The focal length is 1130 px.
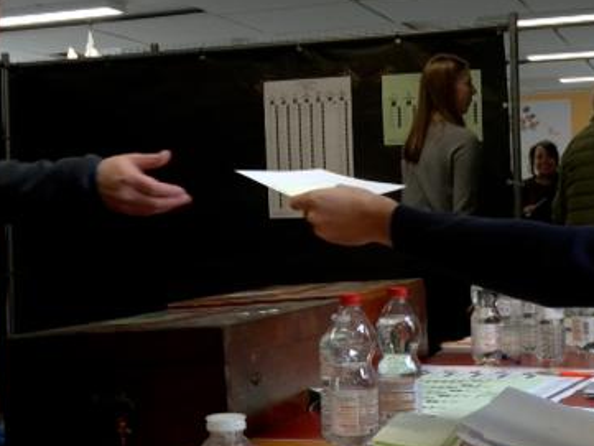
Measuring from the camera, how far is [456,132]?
3.76 meters

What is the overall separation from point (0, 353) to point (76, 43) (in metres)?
7.61

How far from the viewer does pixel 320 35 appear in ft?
30.7

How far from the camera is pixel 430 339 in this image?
12.3 feet

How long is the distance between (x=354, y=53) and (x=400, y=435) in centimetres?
252

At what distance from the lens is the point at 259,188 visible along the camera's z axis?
13.4 feet

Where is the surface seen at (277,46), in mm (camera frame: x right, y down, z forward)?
(-70, -623, 4040)

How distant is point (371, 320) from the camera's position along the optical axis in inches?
110

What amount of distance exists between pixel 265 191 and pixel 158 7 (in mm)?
4394

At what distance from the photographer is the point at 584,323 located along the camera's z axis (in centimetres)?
281

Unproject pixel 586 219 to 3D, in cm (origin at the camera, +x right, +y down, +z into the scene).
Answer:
(130, -1, 507)

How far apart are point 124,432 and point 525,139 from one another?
13.1m

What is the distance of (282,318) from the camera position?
2004mm

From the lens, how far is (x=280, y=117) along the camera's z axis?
13.3 feet

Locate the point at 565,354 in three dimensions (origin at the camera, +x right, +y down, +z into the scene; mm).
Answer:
(664, 327, 2778)

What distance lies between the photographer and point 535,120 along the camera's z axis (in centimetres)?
1501
